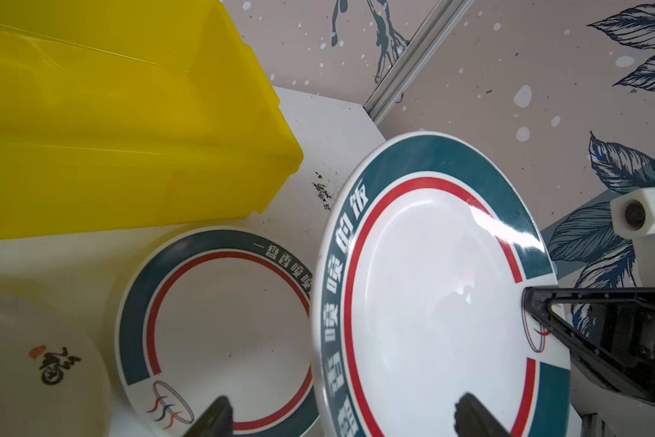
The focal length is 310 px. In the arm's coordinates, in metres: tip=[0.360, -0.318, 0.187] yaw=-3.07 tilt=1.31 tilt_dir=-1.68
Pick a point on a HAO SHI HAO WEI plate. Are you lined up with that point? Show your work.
HAO SHI HAO WEI plate: at (424, 330)
Going straight down, the gripper lands at: (316, 424)
Gap right in the picture ≈ 0.071 m
Gap up in the picture ≈ 0.056 m
Picture right, in the arm's axes = (cos(yaw), sin(yaw)) = (cos(-3.07), sin(-3.07)) = (-0.997, -0.072)
Picture up, in the arm's axes = (-sin(yaw), cos(yaw)) = (0.072, -0.997)
Move = gap right · picture right + gap up · picture up = 0.071 · (-0.997, -0.072) + 0.056 · (0.072, -0.997) = (-0.067, -0.061) m
New position = tip + move = (0.360, -0.318) + (-0.067, -0.061) = (0.293, -0.379) m
Length of the move = √((-0.067)² + (-0.061)²) = 0.091 m
Lined up (within 0.02 m)? 0.091 ≥ 0.02, so no
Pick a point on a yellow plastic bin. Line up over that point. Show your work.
Yellow plastic bin: at (89, 104)
Going straight down, the gripper lands at: (316, 424)
Gap right in the picture ≈ -0.182 m
Gap up in the picture ≈ 0.266 m
Picture right, in the arm's axes = (cos(yaw), sin(yaw)) = (cos(-3.07), sin(-3.07)) = (-0.997, -0.072)
Picture up, in the arm's axes = (-sin(yaw), cos(yaw)) = (0.072, -0.997)
Move = gap right · picture right + gap up · picture up = -0.182 · (-0.997, -0.072) + 0.266 · (0.072, -0.997) = (0.201, -0.252) m
New position = tip + move = (0.360, -0.318) + (0.201, -0.252) = (0.561, -0.570) m
Length of the move = √(0.201² + (-0.252)²) = 0.322 m
Already lined up (within 0.02 m)? 0.322 ≥ 0.02, so no
